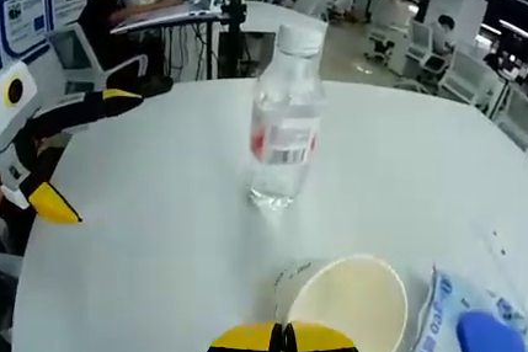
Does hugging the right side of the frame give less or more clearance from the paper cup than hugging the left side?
Less.
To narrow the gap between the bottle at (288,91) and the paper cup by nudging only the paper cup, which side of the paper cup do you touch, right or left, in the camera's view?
Right.
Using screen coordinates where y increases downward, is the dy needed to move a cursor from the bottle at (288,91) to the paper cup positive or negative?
Positive.
